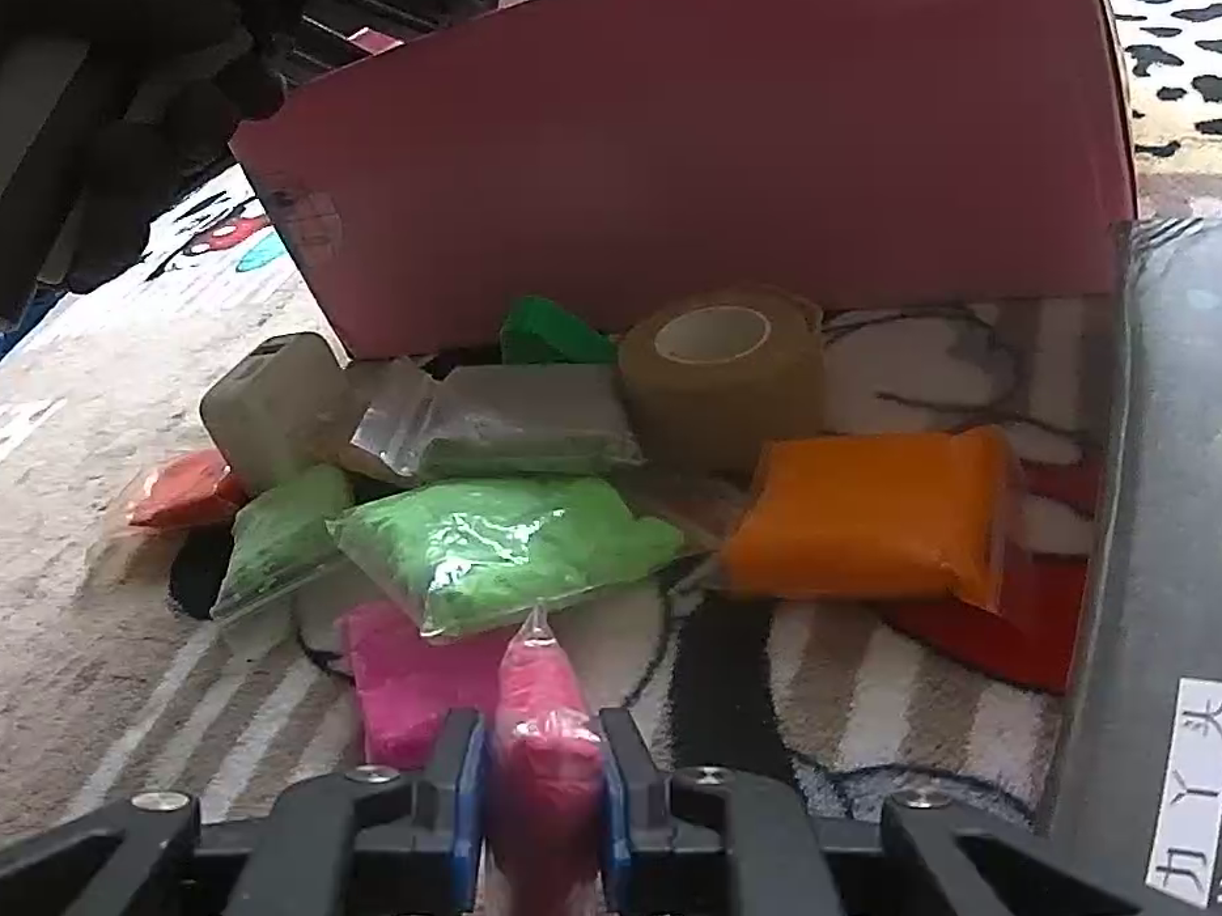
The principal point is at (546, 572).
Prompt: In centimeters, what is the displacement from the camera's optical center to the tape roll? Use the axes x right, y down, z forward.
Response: (4.2, -3.0, 21.2)

